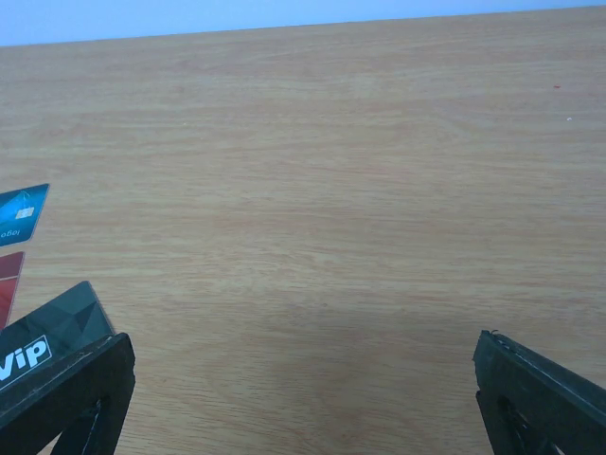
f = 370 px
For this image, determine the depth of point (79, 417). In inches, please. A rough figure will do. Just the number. 3
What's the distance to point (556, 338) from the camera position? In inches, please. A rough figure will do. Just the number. 6
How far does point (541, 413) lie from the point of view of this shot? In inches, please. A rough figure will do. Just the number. 3
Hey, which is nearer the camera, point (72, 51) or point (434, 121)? point (434, 121)
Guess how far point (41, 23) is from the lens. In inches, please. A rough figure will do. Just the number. 16
